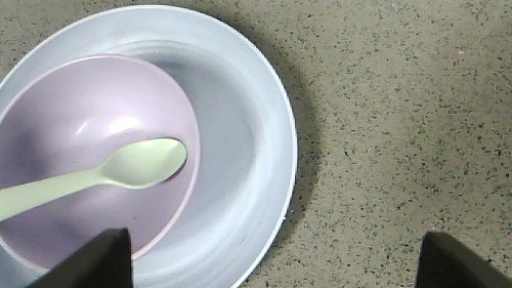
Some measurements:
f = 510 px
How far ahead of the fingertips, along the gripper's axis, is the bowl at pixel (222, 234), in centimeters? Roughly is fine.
Around 18 centimeters to go.

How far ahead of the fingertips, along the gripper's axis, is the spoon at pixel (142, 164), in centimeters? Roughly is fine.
Around 20 centimeters to go.

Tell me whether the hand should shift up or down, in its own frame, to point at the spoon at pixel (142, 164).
Move the gripper down.

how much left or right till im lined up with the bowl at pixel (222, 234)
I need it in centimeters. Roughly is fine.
For the bowl at pixel (222, 234): 4 centimeters left.

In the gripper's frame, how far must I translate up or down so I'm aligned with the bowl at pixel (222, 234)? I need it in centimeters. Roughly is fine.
Move 10 centimeters down.

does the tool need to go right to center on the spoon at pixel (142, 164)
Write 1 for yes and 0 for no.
0

